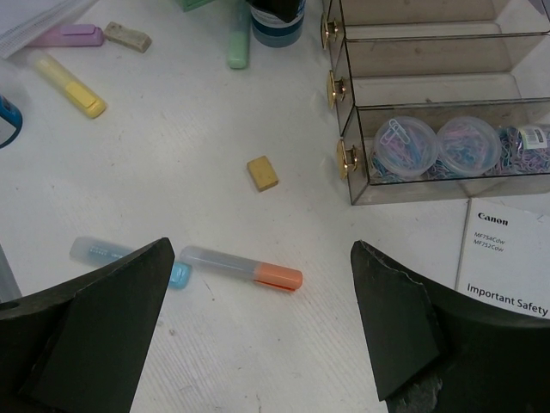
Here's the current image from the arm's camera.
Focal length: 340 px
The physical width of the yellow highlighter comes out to 2.4 cm.
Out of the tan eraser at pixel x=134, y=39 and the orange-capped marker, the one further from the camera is the tan eraser.
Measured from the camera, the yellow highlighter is 38.2 cm away.
